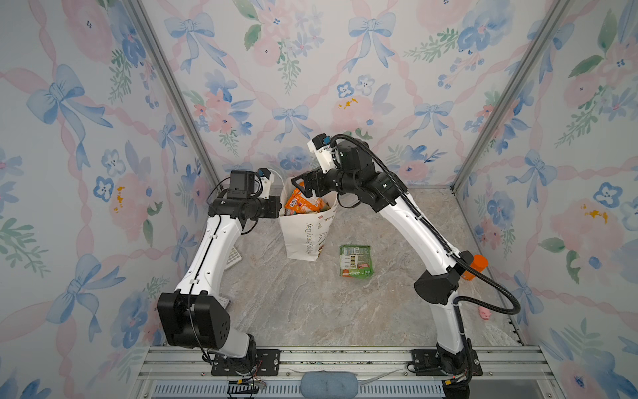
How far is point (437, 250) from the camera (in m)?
0.501
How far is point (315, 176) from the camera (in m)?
0.608
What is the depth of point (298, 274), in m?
0.943
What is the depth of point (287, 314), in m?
0.849
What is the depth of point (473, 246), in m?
1.056
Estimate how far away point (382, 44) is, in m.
0.803
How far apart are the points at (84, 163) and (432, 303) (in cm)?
83.0
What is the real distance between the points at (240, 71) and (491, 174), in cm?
105.6
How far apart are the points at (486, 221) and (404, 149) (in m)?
0.461
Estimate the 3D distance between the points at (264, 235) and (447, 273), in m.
0.744
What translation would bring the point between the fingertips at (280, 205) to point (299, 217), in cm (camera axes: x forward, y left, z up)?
-3.1, -6.5, -4.0
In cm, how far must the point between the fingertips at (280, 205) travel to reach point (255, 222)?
13.4
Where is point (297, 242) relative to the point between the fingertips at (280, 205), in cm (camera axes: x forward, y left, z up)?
6.5, -4.8, -13.0
